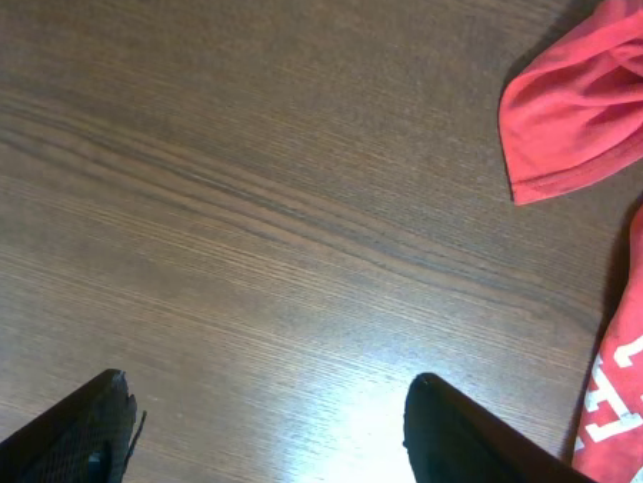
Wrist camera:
The depth of the red lettered shirt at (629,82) is 0.28 meters.
I need to move sideways to line up with the red lettered shirt, and the move is 0.22 meters right.
Looking through the wrist camera, the vertical separation between the gripper's forward line and the red lettered shirt is 0.03 meters up.
